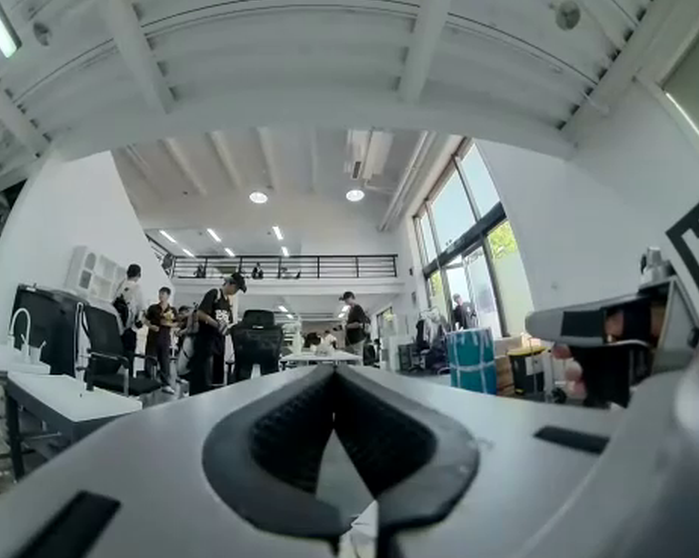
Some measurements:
Checking the spot at (294, 309) against the spot at (497, 347), the one with less depth is the spot at (497, 347).
The camera is separated from the spot at (326, 83) by 4.5ft.
Of the pair the spot at (501, 224) and the spot at (211, 141), the one farther out is the spot at (211, 141).
The spot at (422, 260) sits deeper in the scene than the spot at (285, 138), by 4.7ft.
The estimated distance from the spot at (497, 347) to the spot at (422, 260) is 12.3ft.
The spot at (294, 309) and the spot at (285, 138) are 15.7ft apart.
The segment joining the spot at (501, 224) and the spot at (326, 83) has a length of 11.7ft.
